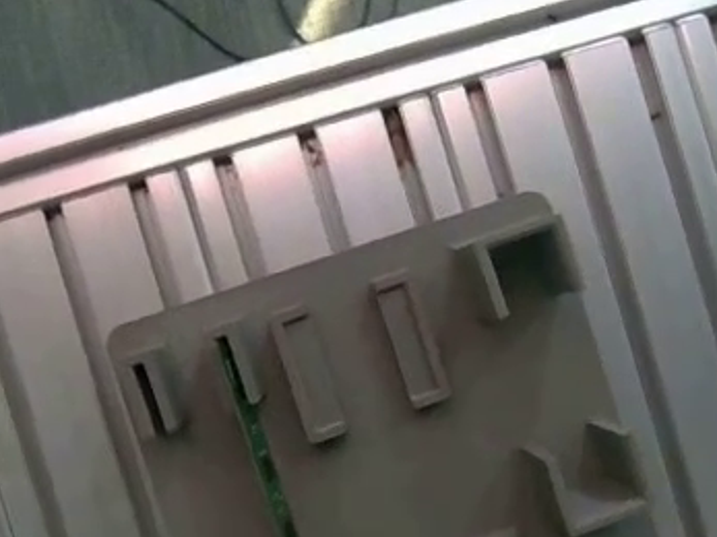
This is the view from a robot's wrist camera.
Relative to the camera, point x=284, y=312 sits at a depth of 35.0 centimetres.
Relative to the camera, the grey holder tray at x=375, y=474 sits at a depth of 36.0 centimetres.
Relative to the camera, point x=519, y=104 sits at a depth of 37.9 centimetres.
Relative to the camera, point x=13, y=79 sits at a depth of 119.5 centimetres.
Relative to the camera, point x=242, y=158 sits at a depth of 37.1 centimetres.
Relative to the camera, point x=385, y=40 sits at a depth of 37.5 centimetres.
